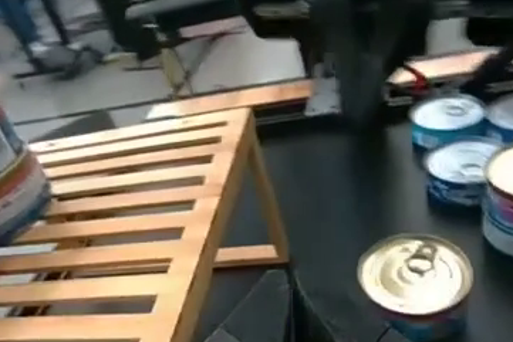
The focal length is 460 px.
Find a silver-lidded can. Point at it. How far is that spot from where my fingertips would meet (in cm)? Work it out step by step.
Where the fingertips would meet: pixel (291, 288), depth ≈ 11.0 cm
Silver-lidded can: pixel (412, 267), depth ≈ 37.1 cm
Forward = object depth - fingertip depth = 37.1 - 11.0 = 26.1 cm
Right of the fingertips ≈ 12.2 cm
Down from the fingertips ≈ 2.9 cm
Total distance = √(forward² + right² + down²) = √(26.1² + 12.2² + 2.9²) = 29.0 cm
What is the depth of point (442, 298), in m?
0.342
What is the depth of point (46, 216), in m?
0.328
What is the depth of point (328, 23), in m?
0.285
